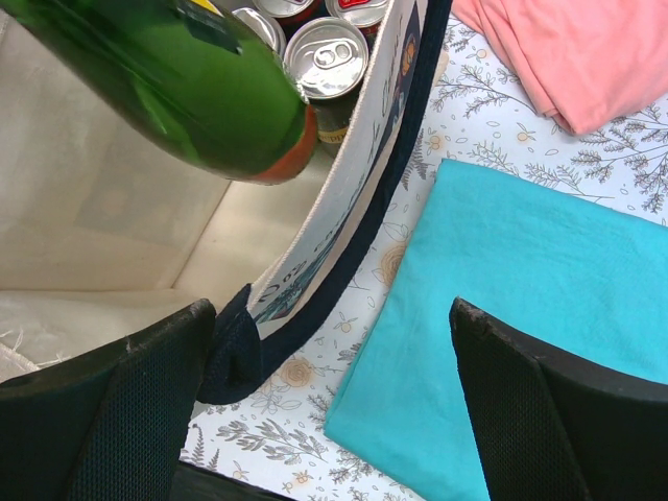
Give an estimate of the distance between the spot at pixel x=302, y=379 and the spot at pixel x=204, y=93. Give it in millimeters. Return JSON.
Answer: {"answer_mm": 298}
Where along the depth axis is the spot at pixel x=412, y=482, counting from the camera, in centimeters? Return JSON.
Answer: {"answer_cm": 34.0}
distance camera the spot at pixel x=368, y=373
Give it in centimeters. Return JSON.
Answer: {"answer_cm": 35.4}
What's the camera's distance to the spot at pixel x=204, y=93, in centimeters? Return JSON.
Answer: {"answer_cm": 15.1}
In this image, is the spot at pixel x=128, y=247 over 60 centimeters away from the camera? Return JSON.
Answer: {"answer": false}
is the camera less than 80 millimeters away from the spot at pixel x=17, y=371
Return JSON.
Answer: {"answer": false}
